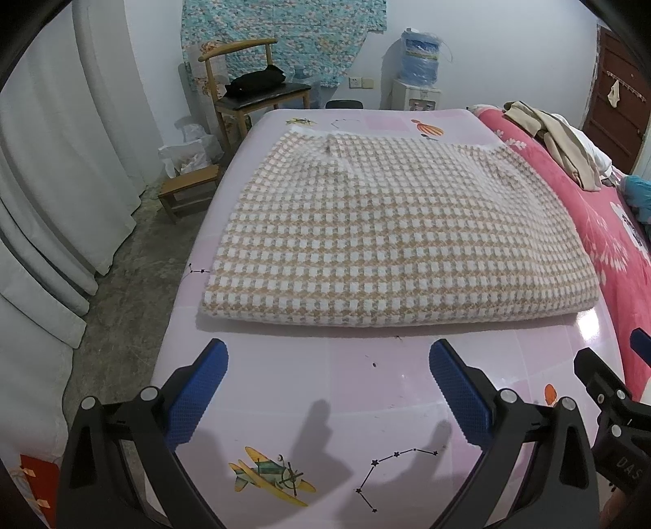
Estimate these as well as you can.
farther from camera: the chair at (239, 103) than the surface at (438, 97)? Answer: Nope
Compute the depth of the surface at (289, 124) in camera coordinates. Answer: It's about 45.6 centimeters away.
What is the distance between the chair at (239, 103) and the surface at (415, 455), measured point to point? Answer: That's roughly 116.0 centimeters.
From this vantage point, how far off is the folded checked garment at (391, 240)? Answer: I'd say 20.2 centimeters.
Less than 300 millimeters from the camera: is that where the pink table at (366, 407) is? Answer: Yep
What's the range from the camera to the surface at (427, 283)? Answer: 18.7 centimeters, roughly.
